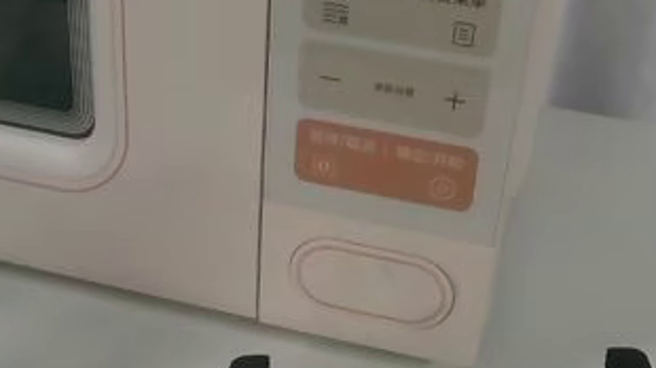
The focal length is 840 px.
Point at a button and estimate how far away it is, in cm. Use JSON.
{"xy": [373, 282], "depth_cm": 28.5}
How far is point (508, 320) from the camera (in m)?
0.342
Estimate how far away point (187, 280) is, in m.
0.303
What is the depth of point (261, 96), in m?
0.266
